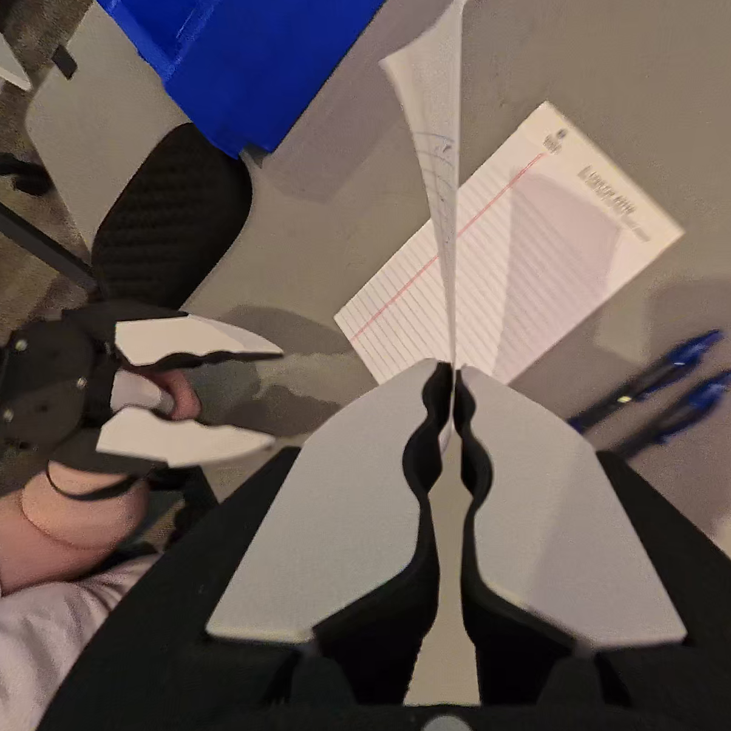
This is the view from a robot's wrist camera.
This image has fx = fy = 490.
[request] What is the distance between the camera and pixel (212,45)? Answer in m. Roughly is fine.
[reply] 0.35
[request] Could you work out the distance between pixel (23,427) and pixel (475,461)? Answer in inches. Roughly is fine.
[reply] 12
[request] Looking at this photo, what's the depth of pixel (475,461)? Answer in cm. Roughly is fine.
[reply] 9
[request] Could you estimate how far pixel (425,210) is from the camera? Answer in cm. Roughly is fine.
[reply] 36
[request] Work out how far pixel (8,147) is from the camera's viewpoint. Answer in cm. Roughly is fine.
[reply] 234
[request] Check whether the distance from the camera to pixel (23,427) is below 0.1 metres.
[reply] No.
